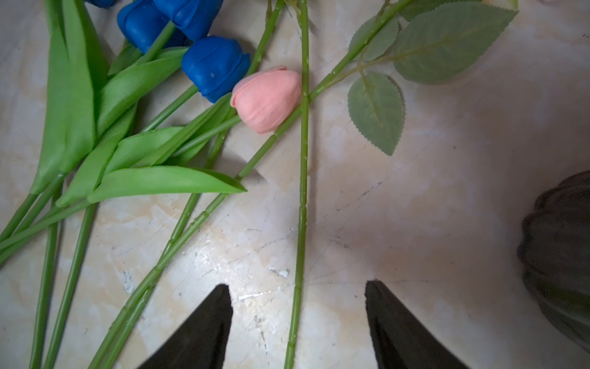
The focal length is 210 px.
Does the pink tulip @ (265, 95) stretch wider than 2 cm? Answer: yes
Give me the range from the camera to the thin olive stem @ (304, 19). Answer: ~14.1 cm
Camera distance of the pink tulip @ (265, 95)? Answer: ~12.3 cm
